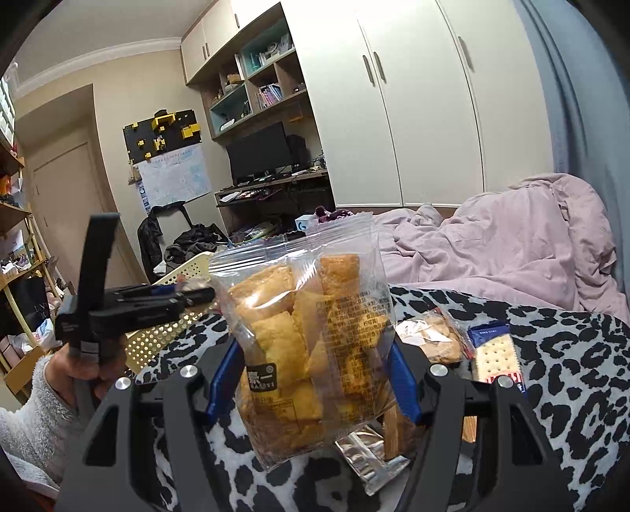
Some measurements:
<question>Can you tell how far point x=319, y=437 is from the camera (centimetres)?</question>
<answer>9.6cm.</answer>
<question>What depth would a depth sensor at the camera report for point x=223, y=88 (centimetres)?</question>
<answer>179.6cm.</answer>
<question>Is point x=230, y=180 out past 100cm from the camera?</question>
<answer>Yes.</answer>
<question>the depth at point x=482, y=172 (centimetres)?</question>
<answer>88.7cm.</answer>
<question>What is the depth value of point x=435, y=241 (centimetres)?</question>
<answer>70.5cm.</answer>
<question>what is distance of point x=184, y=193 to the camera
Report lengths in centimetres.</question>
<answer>209.5cm.</answer>
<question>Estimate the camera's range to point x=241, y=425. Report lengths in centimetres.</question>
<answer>18.4cm.</answer>
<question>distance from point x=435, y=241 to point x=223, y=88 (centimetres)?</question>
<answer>232.0cm.</answer>
